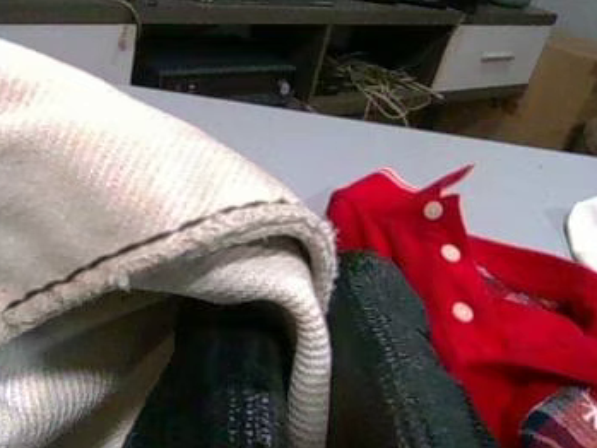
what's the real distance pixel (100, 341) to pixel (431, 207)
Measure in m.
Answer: 0.389
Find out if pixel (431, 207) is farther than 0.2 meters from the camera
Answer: yes
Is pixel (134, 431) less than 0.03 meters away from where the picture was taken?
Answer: no
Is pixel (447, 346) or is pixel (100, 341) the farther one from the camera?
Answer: pixel (447, 346)
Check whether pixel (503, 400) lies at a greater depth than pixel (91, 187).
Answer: yes
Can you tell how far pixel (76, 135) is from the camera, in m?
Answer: 0.064
